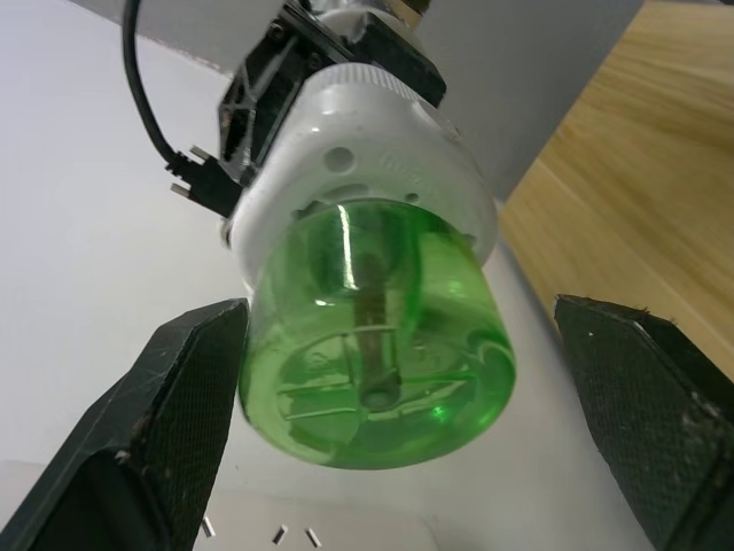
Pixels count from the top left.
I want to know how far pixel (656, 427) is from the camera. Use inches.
2.7 inches
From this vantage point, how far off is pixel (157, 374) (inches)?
2.6 inches
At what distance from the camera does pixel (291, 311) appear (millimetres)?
84 millimetres
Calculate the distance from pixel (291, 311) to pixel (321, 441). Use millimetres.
32 millimetres
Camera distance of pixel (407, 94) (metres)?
0.105 metres
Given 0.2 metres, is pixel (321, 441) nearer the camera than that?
Yes
